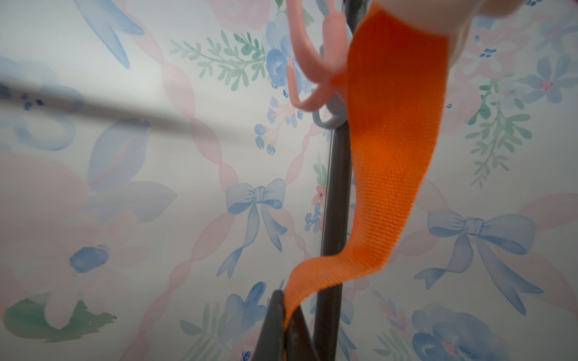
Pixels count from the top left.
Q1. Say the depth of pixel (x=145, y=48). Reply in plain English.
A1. Somewhere near 24.0 cm.

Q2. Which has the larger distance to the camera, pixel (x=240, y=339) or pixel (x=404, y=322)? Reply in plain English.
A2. That's pixel (x=404, y=322).

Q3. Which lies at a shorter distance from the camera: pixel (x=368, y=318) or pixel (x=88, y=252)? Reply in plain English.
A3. Pretty sure it's pixel (x=88, y=252).

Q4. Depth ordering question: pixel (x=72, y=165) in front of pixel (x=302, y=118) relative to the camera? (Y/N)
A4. Y.

